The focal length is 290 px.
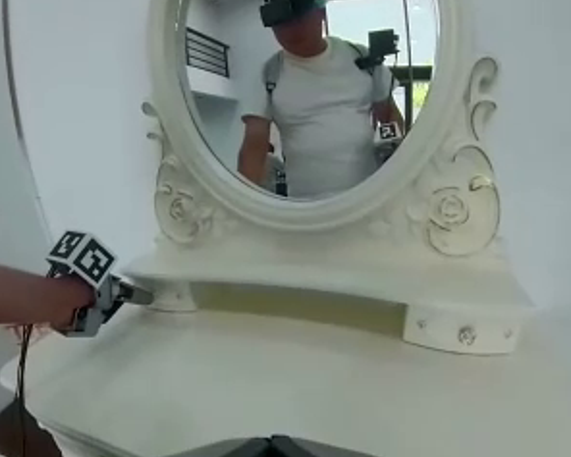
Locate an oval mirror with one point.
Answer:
(303, 39)

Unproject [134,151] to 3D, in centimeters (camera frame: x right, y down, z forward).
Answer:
(-37.4, -20.8, 69.9)

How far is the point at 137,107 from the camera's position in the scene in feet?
2.153

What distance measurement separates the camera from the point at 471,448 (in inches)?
9.19

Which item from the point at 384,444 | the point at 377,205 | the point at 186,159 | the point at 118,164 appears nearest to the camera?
the point at 384,444

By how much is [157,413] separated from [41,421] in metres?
0.236

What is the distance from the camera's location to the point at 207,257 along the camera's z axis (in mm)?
610

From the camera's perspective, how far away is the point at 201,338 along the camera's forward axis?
47.7cm

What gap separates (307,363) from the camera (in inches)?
15.64

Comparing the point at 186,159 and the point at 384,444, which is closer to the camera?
the point at 384,444

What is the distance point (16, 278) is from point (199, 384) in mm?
309

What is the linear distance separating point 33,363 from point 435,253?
2.625 feet

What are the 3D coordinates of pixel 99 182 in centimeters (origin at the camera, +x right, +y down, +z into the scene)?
(-53.2, -15.6, 77.6)

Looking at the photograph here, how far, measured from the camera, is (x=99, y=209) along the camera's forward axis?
2.635ft

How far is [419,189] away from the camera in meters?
0.462

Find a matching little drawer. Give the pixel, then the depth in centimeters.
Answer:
[465, 326], 36.8 centimeters

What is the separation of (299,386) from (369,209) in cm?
30.5

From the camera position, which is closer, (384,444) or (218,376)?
(384,444)

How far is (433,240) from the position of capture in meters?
0.470
